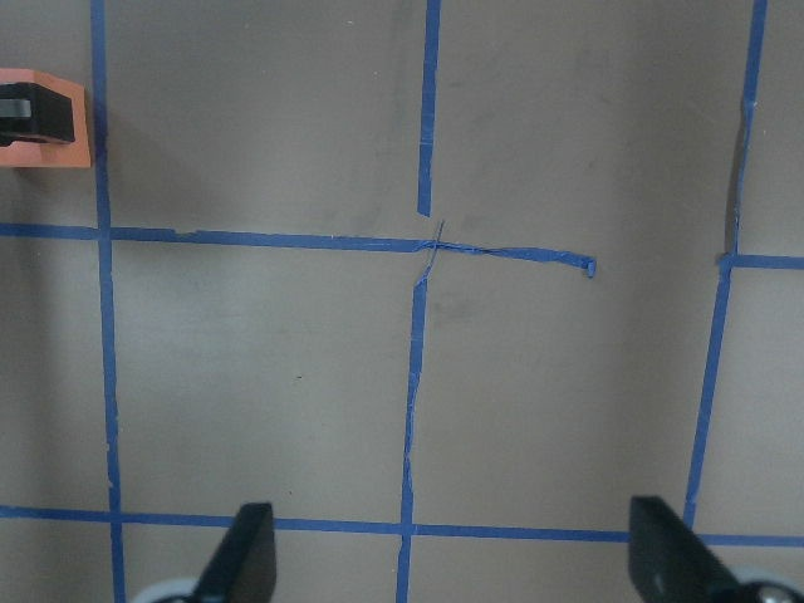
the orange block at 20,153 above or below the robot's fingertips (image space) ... above
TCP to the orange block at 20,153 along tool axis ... 24.5 cm
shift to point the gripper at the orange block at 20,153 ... left: 27.4 cm, then up: 13.4 cm
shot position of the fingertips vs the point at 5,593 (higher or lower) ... higher
